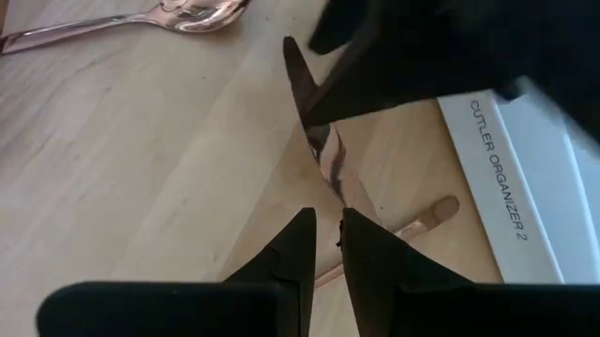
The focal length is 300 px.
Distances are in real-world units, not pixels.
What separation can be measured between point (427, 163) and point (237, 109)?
0.132 m

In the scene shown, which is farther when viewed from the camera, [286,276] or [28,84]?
[28,84]

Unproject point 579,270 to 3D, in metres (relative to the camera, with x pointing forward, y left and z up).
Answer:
(0.198, -0.182, -0.065)

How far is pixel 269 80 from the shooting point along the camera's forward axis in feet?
0.596

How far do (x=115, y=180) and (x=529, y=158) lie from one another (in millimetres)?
245

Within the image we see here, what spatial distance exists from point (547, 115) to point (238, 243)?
204 millimetres

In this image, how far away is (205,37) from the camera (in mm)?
174

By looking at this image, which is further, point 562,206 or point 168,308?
point 562,206

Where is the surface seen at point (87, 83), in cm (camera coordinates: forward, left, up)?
(15.1, 10.8, 4.4)

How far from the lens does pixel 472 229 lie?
0.211m

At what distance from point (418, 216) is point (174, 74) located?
6.76 inches

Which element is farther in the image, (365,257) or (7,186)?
(7,186)

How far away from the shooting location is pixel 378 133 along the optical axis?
0.655 feet

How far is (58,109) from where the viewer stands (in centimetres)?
14.5

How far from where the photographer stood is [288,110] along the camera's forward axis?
0.183 meters

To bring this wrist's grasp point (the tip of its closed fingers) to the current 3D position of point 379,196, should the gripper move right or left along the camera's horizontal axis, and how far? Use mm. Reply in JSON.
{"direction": "right", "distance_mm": 39}

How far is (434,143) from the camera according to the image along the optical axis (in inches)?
8.37

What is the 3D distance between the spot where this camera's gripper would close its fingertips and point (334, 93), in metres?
0.050

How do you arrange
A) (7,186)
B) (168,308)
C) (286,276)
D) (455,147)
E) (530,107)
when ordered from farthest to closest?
(455,147), (530,107), (7,186), (286,276), (168,308)

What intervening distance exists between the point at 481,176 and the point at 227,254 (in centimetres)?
16.0

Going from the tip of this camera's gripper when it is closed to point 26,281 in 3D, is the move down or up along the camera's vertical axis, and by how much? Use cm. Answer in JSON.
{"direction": "down", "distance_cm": 2.9}

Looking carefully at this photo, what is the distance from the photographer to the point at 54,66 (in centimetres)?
14.8

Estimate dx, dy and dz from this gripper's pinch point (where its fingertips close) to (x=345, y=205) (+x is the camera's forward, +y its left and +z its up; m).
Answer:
(0.075, -0.016, -0.002)

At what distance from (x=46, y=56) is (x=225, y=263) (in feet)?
0.444

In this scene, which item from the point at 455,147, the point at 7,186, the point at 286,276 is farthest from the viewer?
the point at 455,147

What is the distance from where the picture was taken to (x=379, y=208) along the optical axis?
0.629 ft

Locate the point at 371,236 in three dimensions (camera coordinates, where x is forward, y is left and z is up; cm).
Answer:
(8.0, -1.8, -1.7)
